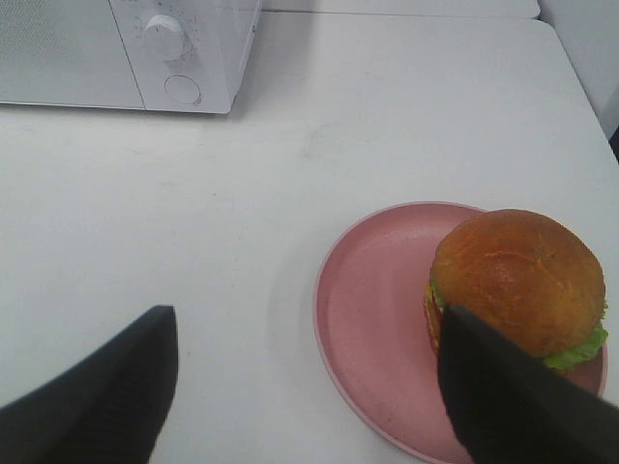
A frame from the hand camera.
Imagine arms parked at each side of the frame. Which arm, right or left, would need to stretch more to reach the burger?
left
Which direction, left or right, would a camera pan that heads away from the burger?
left
